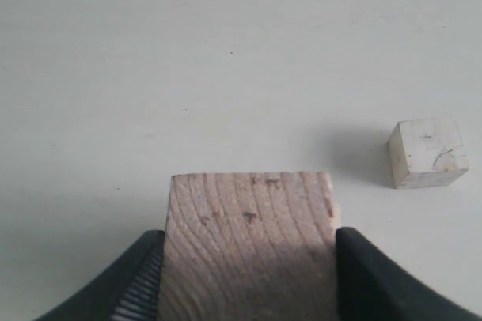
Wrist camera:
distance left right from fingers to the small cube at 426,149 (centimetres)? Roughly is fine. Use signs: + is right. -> +12
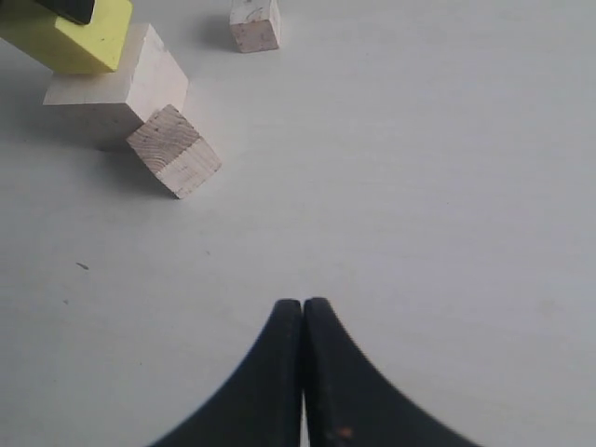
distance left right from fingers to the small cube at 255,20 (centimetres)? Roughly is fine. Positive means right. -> -3
